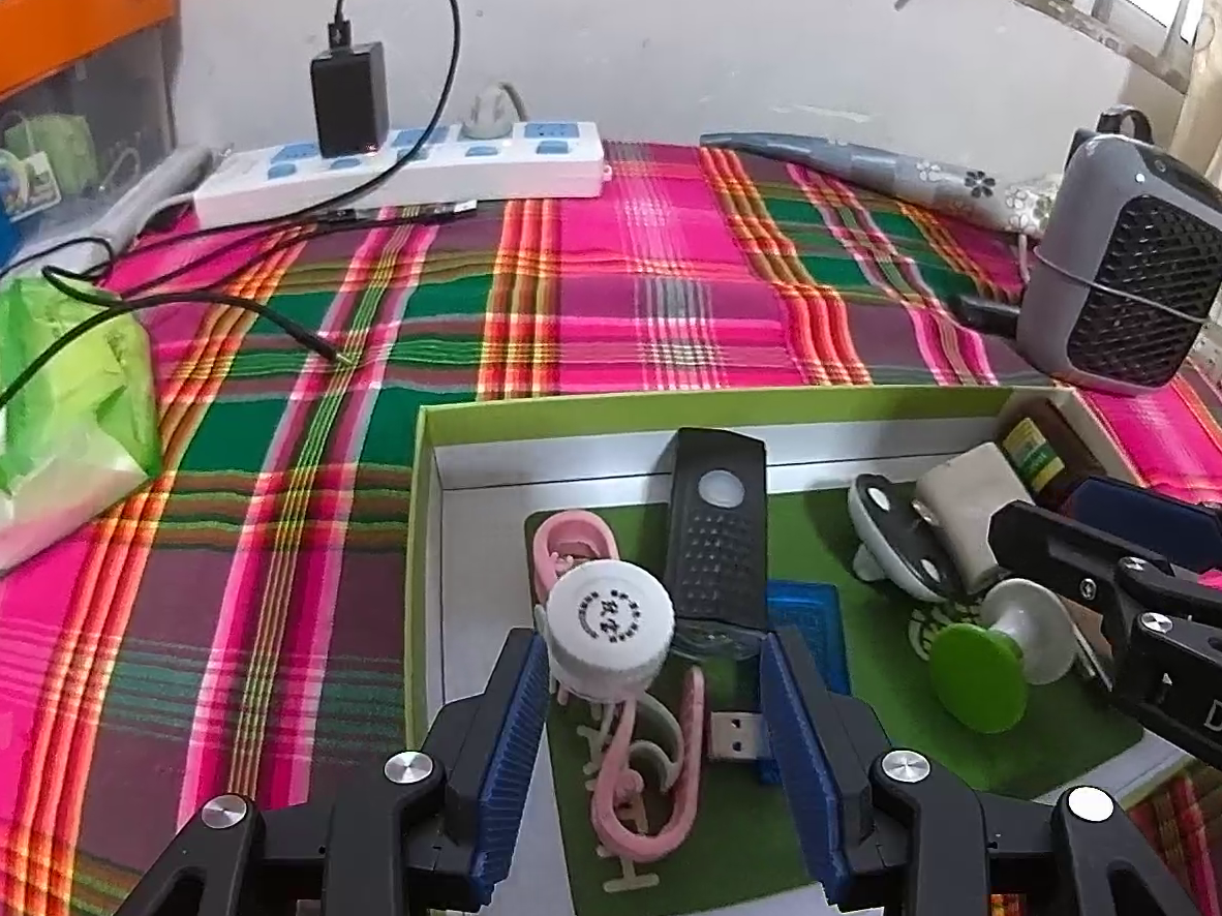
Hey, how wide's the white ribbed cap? About 27 mm.
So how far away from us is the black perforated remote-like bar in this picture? About 165 mm.
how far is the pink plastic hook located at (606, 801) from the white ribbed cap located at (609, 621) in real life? About 38 mm.
